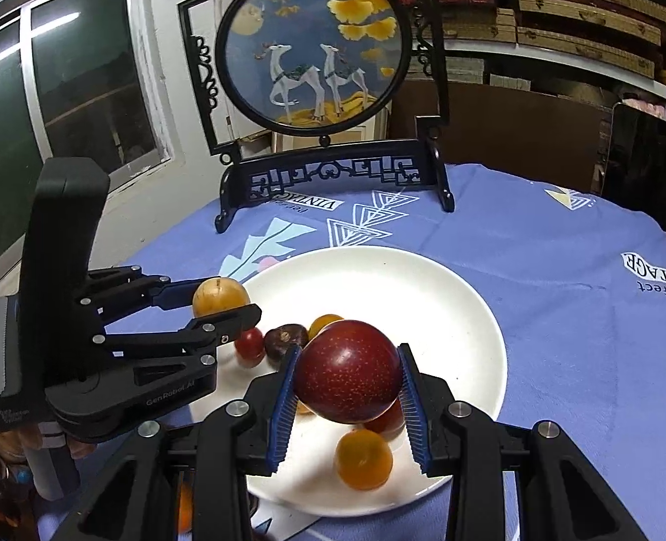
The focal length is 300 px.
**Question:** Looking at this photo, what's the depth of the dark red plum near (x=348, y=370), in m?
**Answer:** about 0.089 m

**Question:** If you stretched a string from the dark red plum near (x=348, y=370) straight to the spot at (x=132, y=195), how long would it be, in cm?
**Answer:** about 138.1 cm

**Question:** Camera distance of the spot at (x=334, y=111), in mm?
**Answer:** about 429 mm

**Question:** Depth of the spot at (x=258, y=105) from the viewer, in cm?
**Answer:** about 43.0 cm

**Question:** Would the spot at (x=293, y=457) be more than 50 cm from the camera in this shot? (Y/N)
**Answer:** N

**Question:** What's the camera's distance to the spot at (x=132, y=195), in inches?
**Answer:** about 42.9 in

